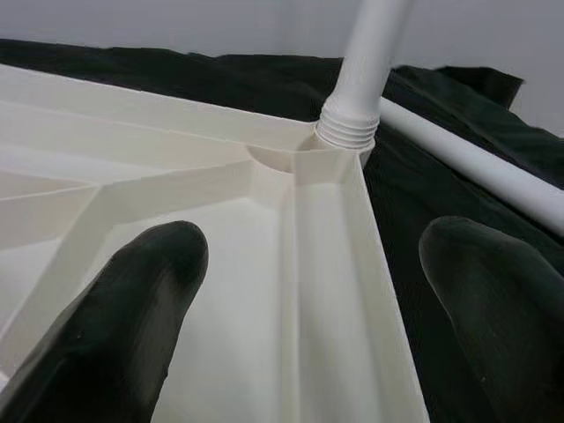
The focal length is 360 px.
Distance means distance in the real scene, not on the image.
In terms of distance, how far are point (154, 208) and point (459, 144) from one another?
0.284 metres

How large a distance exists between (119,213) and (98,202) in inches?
0.64

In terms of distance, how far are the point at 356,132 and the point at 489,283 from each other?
0.732 feet

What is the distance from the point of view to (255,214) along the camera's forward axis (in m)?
0.259

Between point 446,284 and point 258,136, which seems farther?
point 258,136

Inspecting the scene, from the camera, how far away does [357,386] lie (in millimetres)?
170

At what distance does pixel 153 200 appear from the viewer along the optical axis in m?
0.235

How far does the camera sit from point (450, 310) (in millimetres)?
89

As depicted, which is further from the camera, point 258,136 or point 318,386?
point 258,136

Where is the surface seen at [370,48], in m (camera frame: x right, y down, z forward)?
(0.062, -0.113, 0.255)

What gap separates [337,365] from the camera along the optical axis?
0.178 m

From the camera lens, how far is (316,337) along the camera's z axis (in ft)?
0.618

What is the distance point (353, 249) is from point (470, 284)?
15.9cm

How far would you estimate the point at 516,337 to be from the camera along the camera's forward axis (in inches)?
2.63

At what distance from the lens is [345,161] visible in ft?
0.948

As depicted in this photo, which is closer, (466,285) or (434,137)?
(466,285)

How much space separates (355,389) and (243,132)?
194 mm

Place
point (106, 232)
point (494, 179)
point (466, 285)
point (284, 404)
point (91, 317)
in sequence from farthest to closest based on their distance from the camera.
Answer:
1. point (494, 179)
2. point (106, 232)
3. point (284, 404)
4. point (466, 285)
5. point (91, 317)

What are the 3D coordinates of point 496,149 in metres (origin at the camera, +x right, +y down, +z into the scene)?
(0.256, -0.071, 0.428)

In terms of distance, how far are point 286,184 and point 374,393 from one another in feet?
0.488

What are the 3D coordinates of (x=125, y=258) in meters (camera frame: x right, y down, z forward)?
(-0.032, 0.010, 0.074)

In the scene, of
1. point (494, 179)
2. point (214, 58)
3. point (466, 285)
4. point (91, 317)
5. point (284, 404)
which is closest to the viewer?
point (91, 317)

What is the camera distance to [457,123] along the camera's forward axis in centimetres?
47.0
